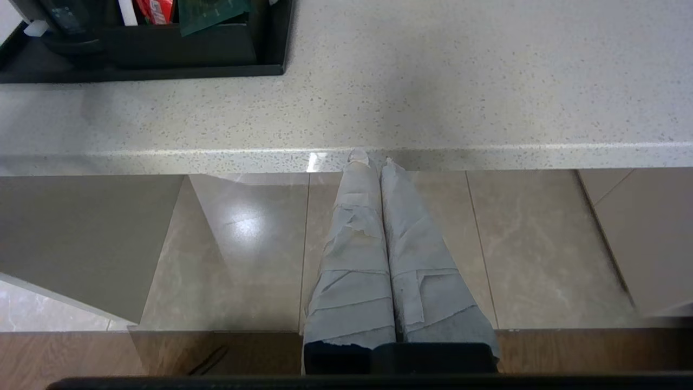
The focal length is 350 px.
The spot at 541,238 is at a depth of 1224 mm.
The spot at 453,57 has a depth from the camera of 388 mm.
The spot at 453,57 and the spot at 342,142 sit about 168 mm from each other.
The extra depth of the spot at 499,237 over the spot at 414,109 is 876 mm.
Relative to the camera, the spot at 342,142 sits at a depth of 336 mm.
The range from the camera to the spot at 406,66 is 382 mm.
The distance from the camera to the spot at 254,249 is 1232 mm.
